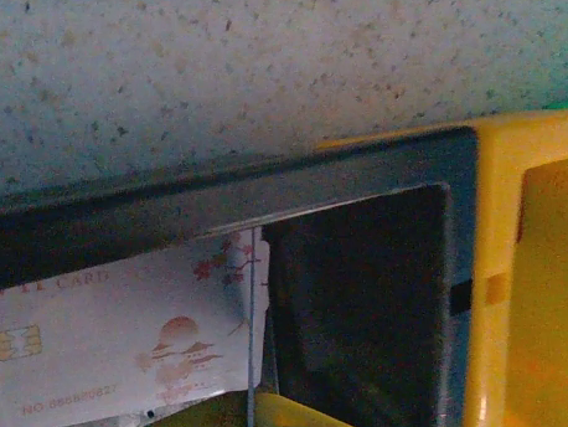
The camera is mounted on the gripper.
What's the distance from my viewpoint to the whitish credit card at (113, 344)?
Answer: 13.8 cm
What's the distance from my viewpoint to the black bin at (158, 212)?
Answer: 6.9 cm
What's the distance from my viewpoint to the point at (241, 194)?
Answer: 7.6 cm
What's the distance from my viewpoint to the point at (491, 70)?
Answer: 20.7 cm
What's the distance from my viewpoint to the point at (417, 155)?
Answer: 9.1 cm
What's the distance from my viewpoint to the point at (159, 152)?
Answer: 14.5 cm
